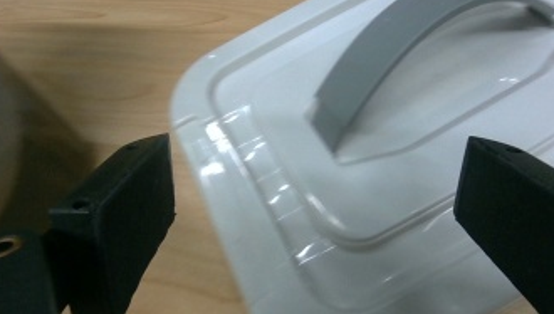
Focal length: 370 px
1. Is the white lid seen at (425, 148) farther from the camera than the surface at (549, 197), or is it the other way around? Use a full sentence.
Between the white lid seen at (425, 148) and the surface at (549, 197), the object deeper in the scene is the white lid seen at (425, 148).
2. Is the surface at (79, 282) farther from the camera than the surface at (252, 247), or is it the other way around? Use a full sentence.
Between the surface at (79, 282) and the surface at (252, 247), the object deeper in the scene is the surface at (252, 247).
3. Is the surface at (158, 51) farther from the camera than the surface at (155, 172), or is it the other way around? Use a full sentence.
Between the surface at (158, 51) and the surface at (155, 172), the object deeper in the scene is the surface at (158, 51).
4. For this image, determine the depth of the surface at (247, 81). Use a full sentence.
Looking through the camera, the surface at (247, 81) is about 20.0 cm away.
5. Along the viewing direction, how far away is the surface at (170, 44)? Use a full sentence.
Relative to the camera, the surface at (170, 44) sits at a depth of 22.9 cm.
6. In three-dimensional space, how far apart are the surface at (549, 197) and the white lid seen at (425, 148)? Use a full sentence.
In the real scene, the surface at (549, 197) and the white lid seen at (425, 148) are separated by 9.3 cm, point to point.
